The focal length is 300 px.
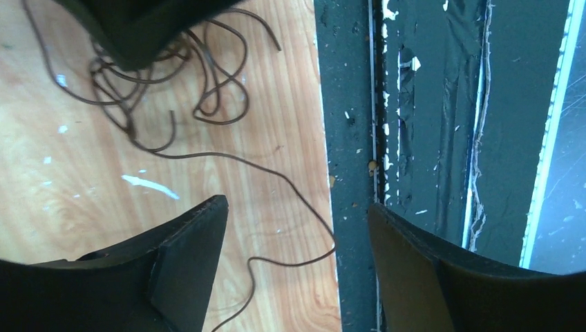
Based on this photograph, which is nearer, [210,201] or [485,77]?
[210,201]

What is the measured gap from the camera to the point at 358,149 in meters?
0.213

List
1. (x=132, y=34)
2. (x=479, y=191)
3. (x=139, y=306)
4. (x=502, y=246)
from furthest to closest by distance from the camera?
1. (x=502, y=246)
2. (x=479, y=191)
3. (x=132, y=34)
4. (x=139, y=306)

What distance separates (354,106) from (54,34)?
0.170m

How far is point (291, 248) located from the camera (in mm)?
214

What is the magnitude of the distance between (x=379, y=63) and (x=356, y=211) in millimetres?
109

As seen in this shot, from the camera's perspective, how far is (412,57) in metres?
0.180

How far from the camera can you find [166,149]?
0.575 ft

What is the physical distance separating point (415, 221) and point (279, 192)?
106mm

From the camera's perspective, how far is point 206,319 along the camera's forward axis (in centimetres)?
22.4

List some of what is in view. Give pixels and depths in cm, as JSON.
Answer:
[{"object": "black rail", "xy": [428, 138], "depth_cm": 20.0}]

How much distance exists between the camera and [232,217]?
7.77 inches

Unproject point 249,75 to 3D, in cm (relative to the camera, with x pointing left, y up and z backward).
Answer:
(2.7, 5.3, -16.8)

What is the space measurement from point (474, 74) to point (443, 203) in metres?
0.091

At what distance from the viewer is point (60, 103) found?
0.519ft

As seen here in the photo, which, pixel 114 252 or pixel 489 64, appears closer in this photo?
pixel 114 252

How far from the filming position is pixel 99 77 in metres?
0.157

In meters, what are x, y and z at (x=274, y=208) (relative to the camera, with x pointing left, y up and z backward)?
(0.016, -0.026, -0.200)
